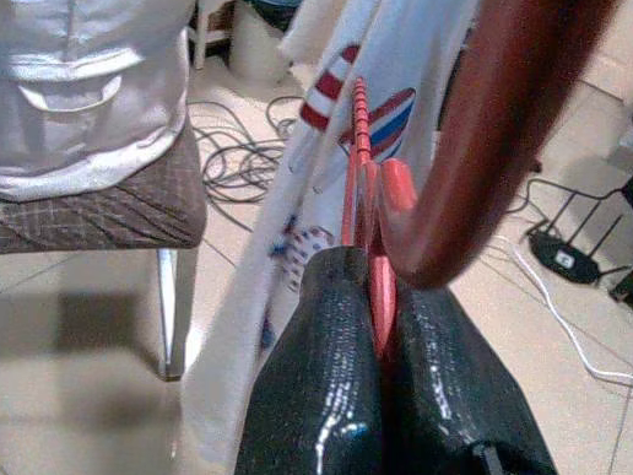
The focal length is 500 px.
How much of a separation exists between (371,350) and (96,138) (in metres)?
0.591

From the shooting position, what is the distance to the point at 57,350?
2.835ft

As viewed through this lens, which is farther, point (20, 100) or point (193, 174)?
point (193, 174)

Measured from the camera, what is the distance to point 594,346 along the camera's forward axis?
1.220 metres

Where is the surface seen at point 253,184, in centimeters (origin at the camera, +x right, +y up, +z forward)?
(-16.3, 13.5, 127.7)

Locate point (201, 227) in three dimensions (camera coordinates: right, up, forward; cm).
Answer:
(-14.9, 1.3, 64.7)

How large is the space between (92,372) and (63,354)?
62 mm

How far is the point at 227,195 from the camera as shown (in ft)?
4.035

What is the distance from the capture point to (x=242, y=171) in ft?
4.268

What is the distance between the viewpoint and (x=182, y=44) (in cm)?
64.9

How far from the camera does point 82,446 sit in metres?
0.780

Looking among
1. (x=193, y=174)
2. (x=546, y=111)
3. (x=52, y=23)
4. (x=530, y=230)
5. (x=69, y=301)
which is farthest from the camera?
(x=530, y=230)

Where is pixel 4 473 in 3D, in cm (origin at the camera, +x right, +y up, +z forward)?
(-44.9, -33.8, 72.9)

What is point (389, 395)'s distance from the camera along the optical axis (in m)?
0.066

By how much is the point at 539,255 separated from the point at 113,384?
3.714 feet

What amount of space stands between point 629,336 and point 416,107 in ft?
4.264

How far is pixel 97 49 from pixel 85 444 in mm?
601

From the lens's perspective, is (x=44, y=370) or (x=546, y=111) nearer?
(x=546, y=111)

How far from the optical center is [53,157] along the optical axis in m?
0.554

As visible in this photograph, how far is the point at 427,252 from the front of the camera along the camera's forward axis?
0.200 ft

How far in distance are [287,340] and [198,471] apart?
0.839 metres

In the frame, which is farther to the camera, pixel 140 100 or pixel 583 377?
pixel 583 377

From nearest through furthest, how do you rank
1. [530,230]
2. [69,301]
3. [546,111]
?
[546,111] → [69,301] → [530,230]
